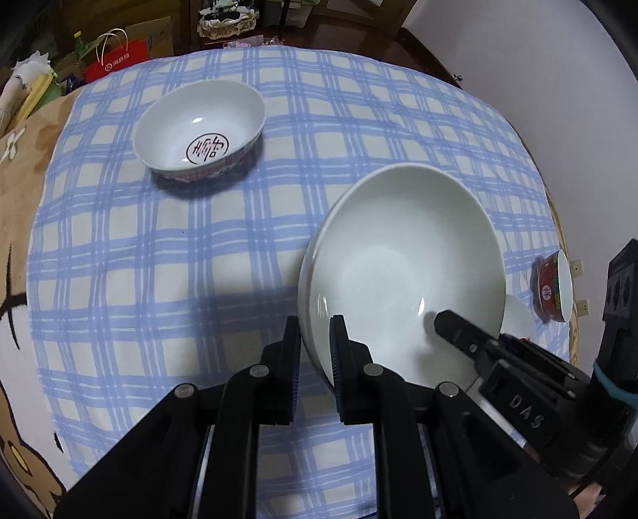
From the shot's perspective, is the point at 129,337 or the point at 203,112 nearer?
the point at 129,337

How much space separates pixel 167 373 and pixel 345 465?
16.7cm

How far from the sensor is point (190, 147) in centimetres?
19.1

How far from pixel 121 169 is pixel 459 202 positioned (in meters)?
0.28

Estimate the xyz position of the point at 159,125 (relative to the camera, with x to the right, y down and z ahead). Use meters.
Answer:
(-0.138, -0.119, 0.160)

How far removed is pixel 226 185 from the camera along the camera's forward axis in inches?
7.59

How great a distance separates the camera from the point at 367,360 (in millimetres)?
85

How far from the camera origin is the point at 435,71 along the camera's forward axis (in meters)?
1.20

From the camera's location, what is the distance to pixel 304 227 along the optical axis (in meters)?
0.20

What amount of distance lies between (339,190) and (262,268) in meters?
0.10

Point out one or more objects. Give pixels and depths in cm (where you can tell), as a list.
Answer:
- red-patterned bowl [554, 288]
- large plain white bowl [399, 272]: 16.5 cm
- floral cloth [28, 168]
- red paper bag [116, 60]

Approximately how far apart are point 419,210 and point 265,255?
114 millimetres

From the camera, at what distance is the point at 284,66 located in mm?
233

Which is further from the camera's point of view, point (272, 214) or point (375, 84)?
point (375, 84)

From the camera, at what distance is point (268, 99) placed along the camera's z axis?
21.9 cm

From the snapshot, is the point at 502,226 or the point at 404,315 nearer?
the point at 404,315

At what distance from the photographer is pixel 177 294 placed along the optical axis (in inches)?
6.34

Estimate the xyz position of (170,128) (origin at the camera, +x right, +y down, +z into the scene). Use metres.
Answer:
(-0.133, -0.120, 0.172)
